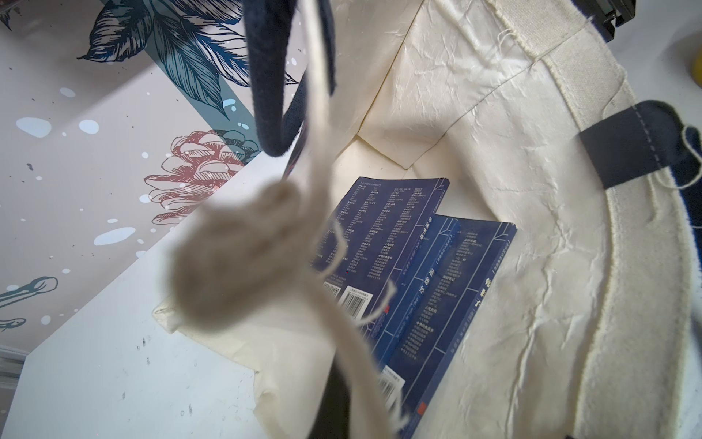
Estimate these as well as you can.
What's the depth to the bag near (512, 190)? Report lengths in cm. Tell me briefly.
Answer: Looking through the camera, the bag near (512, 190) is about 20.5cm away.
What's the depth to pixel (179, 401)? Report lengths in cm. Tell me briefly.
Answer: Looking through the camera, pixel (179, 401) is about 28.1cm away.
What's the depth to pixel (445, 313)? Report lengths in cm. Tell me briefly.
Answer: Looking through the camera, pixel (445, 313) is about 18.4cm away.
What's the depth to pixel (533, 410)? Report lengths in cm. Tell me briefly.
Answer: Looking through the camera, pixel (533, 410) is about 12.5cm away.
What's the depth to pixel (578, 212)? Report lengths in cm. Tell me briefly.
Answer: Looking through the camera, pixel (578, 212) is about 17.0cm away.
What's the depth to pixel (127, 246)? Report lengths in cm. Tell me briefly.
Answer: Looking through the camera, pixel (127, 246) is about 51.7cm away.
